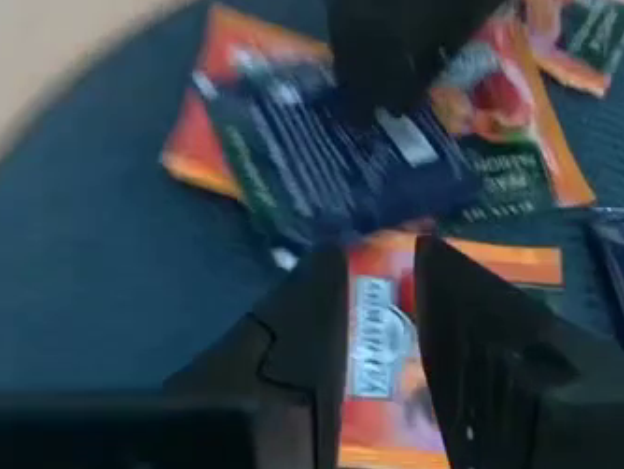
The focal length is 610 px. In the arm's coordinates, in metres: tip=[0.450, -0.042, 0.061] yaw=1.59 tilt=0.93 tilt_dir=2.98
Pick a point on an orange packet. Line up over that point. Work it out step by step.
Orange packet: pixel (378, 339)
Spot straight below the gripper: (297, 358)
Error right in the image ~ 0.022 m
Error up in the image ~ 0.006 m
Image right, in the arm's axes = (cos(yaw), sin(yaw)) = (cos(1.59), sin(1.59)) = (-0.019, 1.000)
Image up, in the arm's axes = (-sin(yaw), cos(yaw)) = (-1.000, -0.019)
Move = error right * image right + error up * image up = 0.022 * (-0.019, 1.000) + 0.006 * (-1.000, -0.019) = (-0.006, 0.022) m
Target = tip + move = (0.450, -0.042) + (-0.006, 0.022) = (0.444, -0.020) m
Length of the move = sqrt((-0.006)**2 + 0.022**2) = 0.023 m
Lined up before the move (within 0.02 m)? 0.023 >= 0.02, so no
